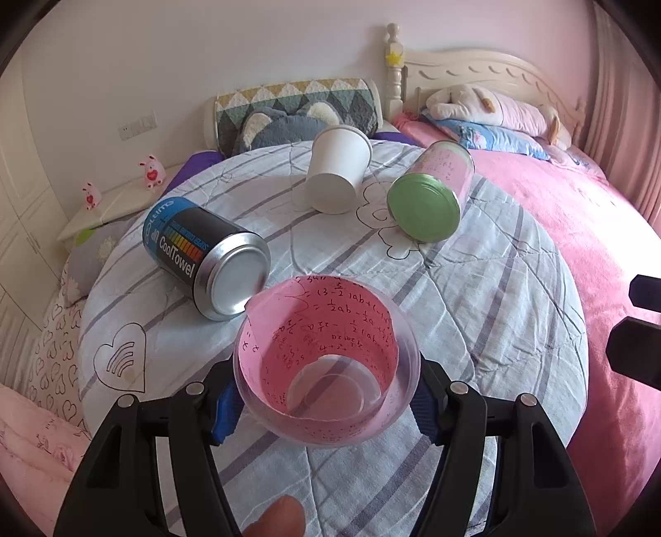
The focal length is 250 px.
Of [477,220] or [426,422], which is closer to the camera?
[426,422]

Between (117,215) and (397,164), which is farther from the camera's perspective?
(117,215)

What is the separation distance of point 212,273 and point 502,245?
254mm

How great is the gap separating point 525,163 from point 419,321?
43.67 inches

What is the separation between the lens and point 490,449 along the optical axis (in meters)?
0.095

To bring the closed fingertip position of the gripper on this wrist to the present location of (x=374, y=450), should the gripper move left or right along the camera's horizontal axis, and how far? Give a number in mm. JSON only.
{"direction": "right", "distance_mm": 27}

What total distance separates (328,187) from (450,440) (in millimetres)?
224

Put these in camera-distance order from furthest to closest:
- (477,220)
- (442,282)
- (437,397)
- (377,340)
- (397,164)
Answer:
(397,164) → (477,220) → (442,282) → (377,340) → (437,397)

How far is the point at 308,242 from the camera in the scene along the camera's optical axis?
227 mm

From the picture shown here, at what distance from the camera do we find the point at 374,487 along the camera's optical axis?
0.093m

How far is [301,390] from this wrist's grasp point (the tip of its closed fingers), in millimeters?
36

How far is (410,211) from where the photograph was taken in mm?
206

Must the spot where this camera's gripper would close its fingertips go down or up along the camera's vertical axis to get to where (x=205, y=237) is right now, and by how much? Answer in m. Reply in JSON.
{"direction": "up", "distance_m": 0.056}

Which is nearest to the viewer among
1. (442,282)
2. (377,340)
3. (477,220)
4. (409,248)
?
(377,340)

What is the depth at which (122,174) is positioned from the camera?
1053 mm

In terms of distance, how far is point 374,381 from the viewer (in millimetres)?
136

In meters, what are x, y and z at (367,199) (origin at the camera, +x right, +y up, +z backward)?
(0.048, 0.080, -0.272)

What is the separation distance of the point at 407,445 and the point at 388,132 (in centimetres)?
104.6

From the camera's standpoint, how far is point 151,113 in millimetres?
885

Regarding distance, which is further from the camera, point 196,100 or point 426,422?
point 196,100

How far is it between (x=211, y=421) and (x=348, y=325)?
0.069m

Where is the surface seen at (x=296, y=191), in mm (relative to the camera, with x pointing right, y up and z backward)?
(-33, 96, -293)

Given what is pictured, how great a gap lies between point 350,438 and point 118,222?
1.228m

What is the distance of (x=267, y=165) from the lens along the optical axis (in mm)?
355

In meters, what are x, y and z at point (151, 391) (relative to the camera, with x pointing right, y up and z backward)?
(-0.117, -0.081, -0.129)

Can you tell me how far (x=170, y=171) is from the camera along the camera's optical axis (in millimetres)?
1058

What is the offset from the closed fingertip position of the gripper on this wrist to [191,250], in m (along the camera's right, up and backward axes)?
(-0.081, 0.048, -0.010)
